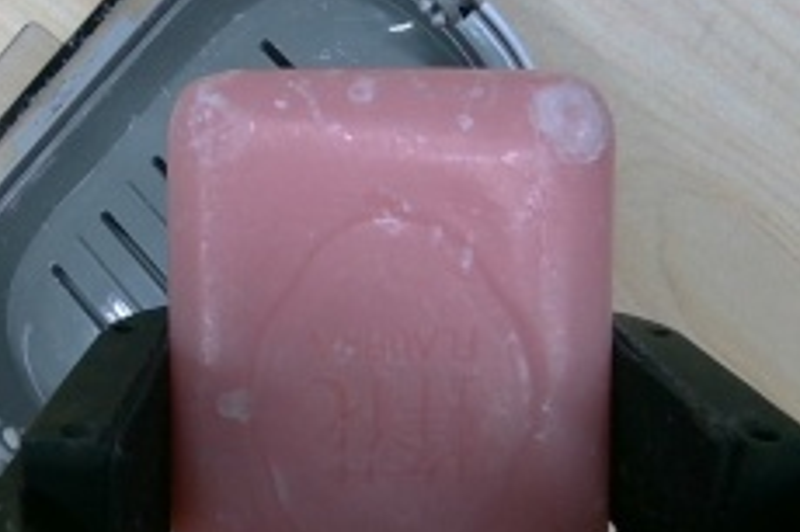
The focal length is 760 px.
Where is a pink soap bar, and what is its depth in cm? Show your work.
Pixel: (394, 192)
Edges: (175, 389), (606, 389)
Span in pixels = 606 - 175 = 431 px
True span ≈ 4.9 cm
Depth = focal length * true span / span in pixels = 760 * 4.9 / 431 = 8.6 cm
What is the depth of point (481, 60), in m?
0.147
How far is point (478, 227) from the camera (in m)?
0.081
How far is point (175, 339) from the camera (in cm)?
8.6
